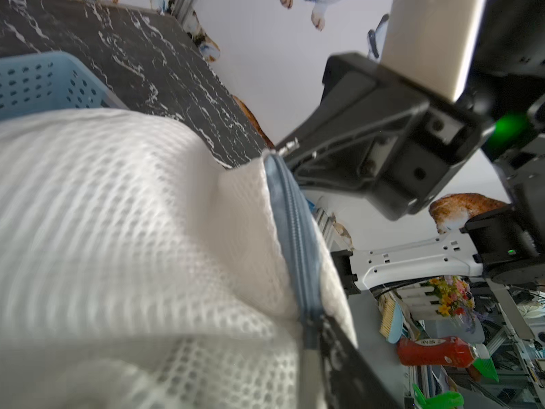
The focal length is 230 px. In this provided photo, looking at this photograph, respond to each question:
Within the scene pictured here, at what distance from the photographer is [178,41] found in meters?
0.617

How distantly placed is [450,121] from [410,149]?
2.4 centimetres

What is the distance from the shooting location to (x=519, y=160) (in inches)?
7.93

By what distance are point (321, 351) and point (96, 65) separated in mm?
563

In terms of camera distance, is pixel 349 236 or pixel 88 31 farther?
pixel 349 236

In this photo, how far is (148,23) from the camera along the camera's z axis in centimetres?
56.0

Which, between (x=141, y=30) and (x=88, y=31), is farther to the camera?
(x=141, y=30)

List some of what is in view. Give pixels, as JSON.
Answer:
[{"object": "grey-blue zipper", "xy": [295, 227]}]

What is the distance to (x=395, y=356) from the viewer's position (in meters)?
0.733

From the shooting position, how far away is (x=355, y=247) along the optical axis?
0.816 m

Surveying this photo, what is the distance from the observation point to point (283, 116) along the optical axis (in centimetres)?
70.3

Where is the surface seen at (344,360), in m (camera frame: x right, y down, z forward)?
(0.021, 0.043, 0.070)

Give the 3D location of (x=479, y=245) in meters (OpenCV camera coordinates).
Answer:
(0.341, 0.063, 0.386)

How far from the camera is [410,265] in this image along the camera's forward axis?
0.422 meters

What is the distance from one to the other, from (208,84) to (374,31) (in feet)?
1.417

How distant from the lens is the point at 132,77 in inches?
18.09

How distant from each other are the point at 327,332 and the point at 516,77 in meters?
0.228

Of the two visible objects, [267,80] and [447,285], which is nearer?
[267,80]
